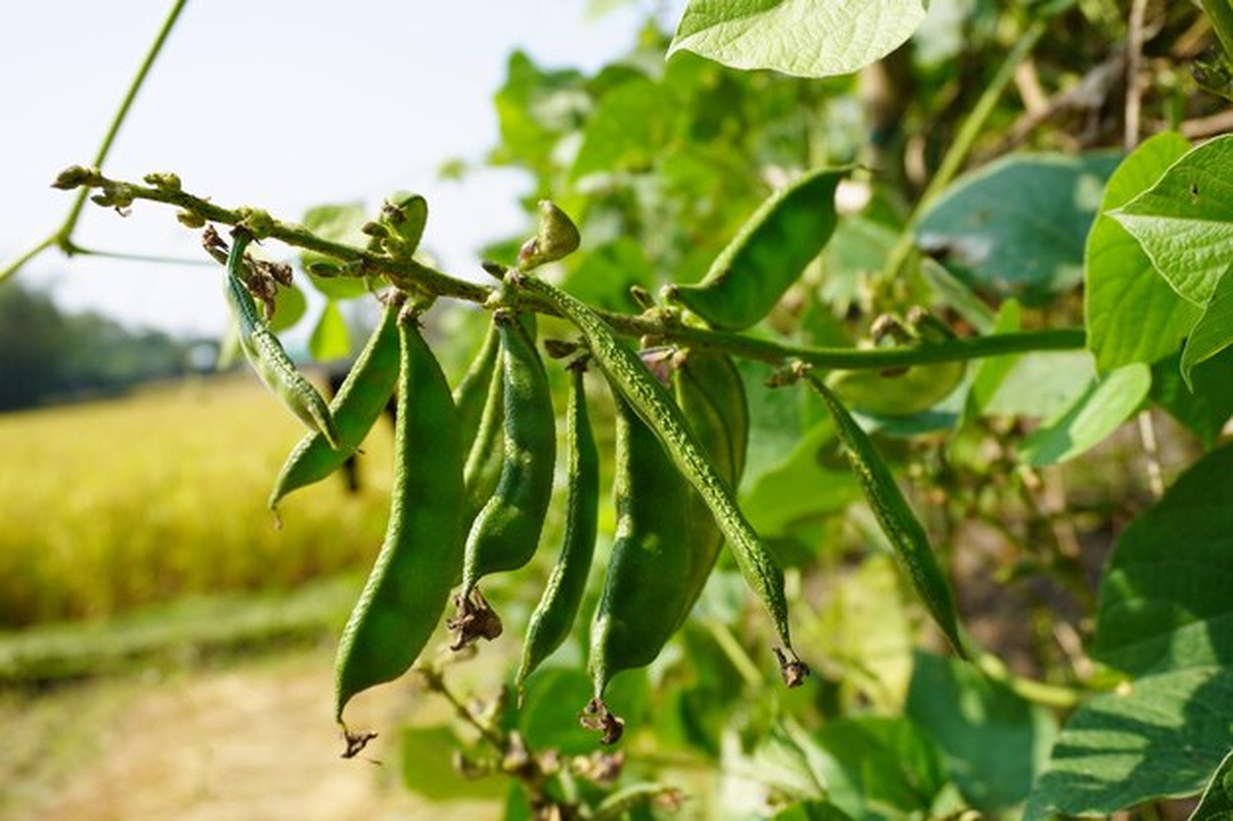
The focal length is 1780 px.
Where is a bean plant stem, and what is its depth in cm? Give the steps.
Position in the image: (625, 325)
Edge pixels: (58, 184), (1074, 349)
Span in the image = √((1074 − 58)² + (349 − 184)²) = 1029 px
Actual span ≈ 22.6 cm
Distance = focal length × actual span ÷ span in the image = 1780 × 22.6 ÷ 1029 = 39.1 cm
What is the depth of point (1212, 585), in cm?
47.9
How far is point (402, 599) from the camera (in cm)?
35.9
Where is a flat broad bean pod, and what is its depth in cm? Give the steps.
Position in the image: (410, 532)
Edge pixels: (351, 753), (414, 315)
Span in the image = √((414 − 351)² + (753 − 315)²) = 443 px
Actual span ≈ 9.0 cm
Distance = focal length × actual span ÷ span in the image = 1780 × 9.0 ÷ 443 = 36.2 cm
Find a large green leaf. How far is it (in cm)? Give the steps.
Position in the image: (1133, 272)
Edge pixels: (1127, 363), (1139, 146)
Span in the image = √((1139 − 1127)² + (363 − 146)²) = 217 px
Actual span ≈ 5.3 cm
Distance = focal length × actual span ÷ span in the image = 1780 × 5.3 ÷ 217 = 43.5 cm
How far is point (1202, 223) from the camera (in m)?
0.38
